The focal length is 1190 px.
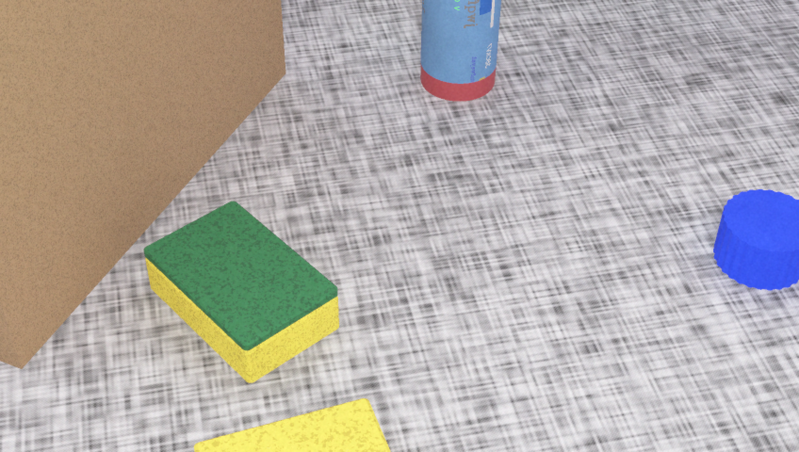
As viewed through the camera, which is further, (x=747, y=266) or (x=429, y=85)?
(x=429, y=85)

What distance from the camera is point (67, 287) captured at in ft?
2.166

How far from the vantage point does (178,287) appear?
2.125ft

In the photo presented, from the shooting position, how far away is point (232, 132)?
0.792 meters

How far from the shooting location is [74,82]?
2.005 feet

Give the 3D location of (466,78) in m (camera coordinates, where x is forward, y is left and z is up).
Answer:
(0.808, -0.046, 0.100)

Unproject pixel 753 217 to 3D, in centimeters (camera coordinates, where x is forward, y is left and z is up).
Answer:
(69.0, -20.4, 0.5)

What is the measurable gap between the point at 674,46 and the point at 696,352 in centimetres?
29.8

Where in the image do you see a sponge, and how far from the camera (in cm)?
(242, 290), 64.1 cm

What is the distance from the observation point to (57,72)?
59.5 cm

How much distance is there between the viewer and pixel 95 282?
0.686 metres

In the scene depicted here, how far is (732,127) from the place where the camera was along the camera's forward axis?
2.631 feet

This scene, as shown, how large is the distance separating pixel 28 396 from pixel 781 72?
1.814 ft

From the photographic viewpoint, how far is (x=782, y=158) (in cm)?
77.8

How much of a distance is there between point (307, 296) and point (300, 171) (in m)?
0.146

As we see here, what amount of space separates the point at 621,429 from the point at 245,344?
0.198 metres

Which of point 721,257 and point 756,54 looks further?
point 756,54

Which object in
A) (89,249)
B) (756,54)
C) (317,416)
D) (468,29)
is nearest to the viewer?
(317,416)
